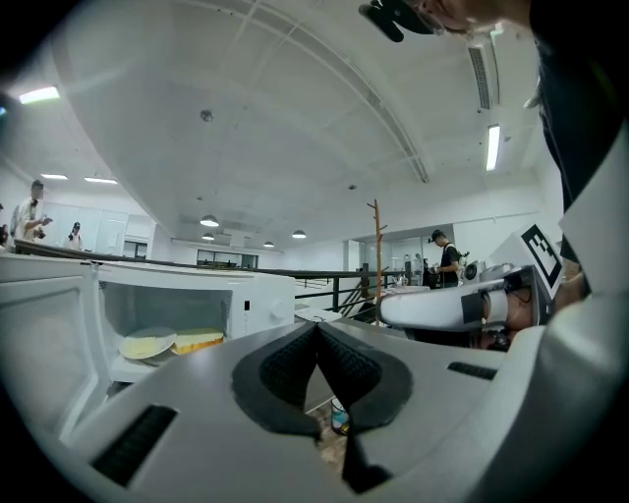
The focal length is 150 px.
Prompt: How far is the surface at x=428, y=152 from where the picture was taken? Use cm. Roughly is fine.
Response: 235 centimeters.

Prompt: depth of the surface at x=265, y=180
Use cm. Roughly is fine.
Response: 368 centimeters.

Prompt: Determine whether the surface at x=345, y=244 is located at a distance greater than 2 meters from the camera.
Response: Yes.

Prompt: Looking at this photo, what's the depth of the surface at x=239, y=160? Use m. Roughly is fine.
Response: 2.88 meters.

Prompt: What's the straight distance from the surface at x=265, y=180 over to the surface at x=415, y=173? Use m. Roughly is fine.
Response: 3.97 meters.

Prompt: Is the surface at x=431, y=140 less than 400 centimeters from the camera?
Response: Yes.

